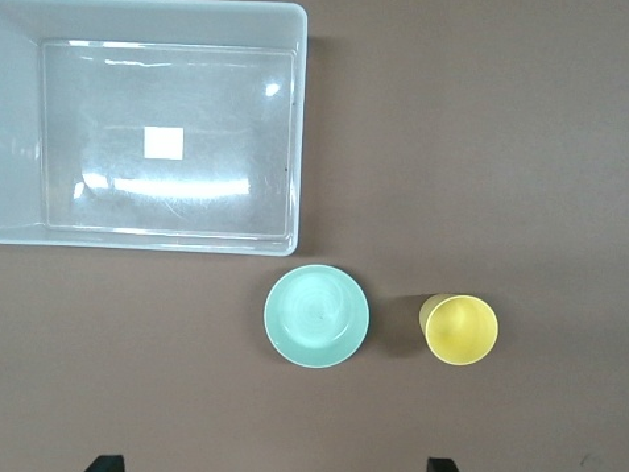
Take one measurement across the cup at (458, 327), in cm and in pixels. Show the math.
Real span ~ 7.9 cm
Opposite edges: (458, 294), (458, 364)
Span in pixels = 364 - 294 = 70 px
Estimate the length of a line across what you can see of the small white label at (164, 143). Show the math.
Real span ~ 4.5 cm
Opposite edges: (144, 143), (182, 143)
Span in pixels = 182 - 144 = 38 px
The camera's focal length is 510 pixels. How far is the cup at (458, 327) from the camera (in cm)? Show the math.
Depth = focal length * real span / span in pixels = 510 * 7.9 / 70 = 57.6 cm
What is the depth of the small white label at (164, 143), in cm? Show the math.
Depth = focal length * real span / span in pixels = 510 * 4.5 / 38 = 60.4 cm
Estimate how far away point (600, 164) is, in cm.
59.8
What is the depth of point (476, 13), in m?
0.574
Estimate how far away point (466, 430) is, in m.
0.647
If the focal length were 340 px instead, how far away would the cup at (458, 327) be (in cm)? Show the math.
Depth = focal length * real span / span in pixels = 340 * 7.9 / 70 = 38.4 cm
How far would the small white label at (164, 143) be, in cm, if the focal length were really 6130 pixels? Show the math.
Depth = focal length * real span / span in pixels = 6130 * 4.5 / 38 = 725.9 cm
